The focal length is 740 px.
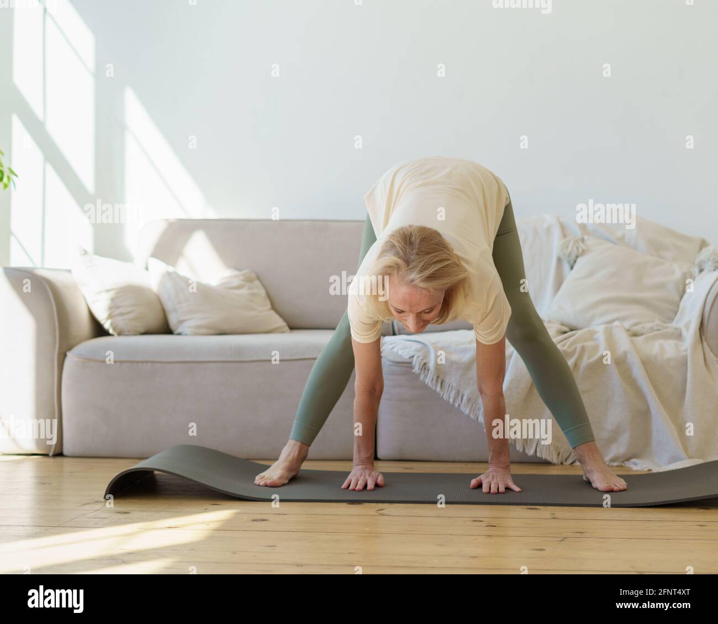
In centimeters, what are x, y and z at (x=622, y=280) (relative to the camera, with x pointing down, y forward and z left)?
(-13, 298, -106)

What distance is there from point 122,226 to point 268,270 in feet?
3.24

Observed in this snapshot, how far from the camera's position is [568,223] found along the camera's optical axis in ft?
11.0

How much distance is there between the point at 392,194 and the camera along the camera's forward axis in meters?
2.03

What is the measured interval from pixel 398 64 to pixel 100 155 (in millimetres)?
1606

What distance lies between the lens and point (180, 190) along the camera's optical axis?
378 centimetres

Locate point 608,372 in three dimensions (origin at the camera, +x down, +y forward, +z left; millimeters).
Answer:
(208, 2535, -857)

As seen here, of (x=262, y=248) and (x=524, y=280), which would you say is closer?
(x=524, y=280)

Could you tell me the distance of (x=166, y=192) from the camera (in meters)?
3.79

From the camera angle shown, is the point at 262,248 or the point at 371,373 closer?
the point at 371,373

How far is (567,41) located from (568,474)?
7.40 ft

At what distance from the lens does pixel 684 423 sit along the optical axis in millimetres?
2506

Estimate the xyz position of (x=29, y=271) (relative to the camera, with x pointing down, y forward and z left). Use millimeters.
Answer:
(-148, 2734, 1221)

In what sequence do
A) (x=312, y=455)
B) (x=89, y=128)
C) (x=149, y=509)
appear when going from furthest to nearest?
1. (x=89, y=128)
2. (x=312, y=455)
3. (x=149, y=509)

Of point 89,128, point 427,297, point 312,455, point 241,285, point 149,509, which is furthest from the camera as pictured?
point 89,128

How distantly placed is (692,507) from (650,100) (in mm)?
2304

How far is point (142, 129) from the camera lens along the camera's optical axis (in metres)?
3.80

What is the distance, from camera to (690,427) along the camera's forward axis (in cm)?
249

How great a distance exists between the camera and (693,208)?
3564mm

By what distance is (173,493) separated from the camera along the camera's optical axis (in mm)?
2121

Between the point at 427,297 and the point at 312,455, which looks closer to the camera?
the point at 427,297

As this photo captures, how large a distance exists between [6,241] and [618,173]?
3.16 meters

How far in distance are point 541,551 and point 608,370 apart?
112 centimetres
